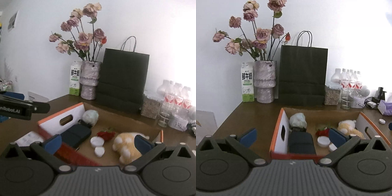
Identify whichever of the purple tissue pack located at (387, 107) and the spot at (351, 139) lies farther from the camera.
1) the purple tissue pack located at (387, 107)
2) the spot at (351, 139)
Answer: 1) the purple tissue pack located at (387, 107)
What's the distance from my viewpoint to the spot at (254, 66)?
1) 584 millimeters
2) 2316 millimeters
3) 1163 millimeters
4) 4611 millimeters
Answer: 1) 584 millimeters
If I drew a straight line from the dark flat case located at (301, 142) to the small white cap located at (382, 121), how long would it be?
1) 481 millimeters
2) 1024 millimeters
Answer: 1) 481 millimeters
How far does the pale crumpled bag located at (298, 120) lie from the point of view of this shot?
1) 383 millimeters
2) 2599 millimeters
3) 1373 millimeters
4) 725 millimeters
Answer: 1) 383 millimeters
What's the range from the camera to the open cardboard box located at (324, 112)?
1) 201 millimeters
2) 424 millimeters
Answer: 2) 424 millimeters
For this photo, is the dark paper bag located at (303, 75) or the dark flat case located at (301, 142) closer to the camera?
1) the dark paper bag
2) the dark flat case
Answer: 2) the dark flat case
Estimate how far from the lens the milk carton located at (247, 84) is.
1) 615 millimeters
2) 390 millimeters
Answer: 1) 615 millimeters
Work out how far the small white cap located at (382, 121) is from the camera's viewpoint.
1) 835 millimeters
2) 1512 millimeters
3) 255 millimeters
4) 462 millimeters
Answer: 4) 462 millimeters
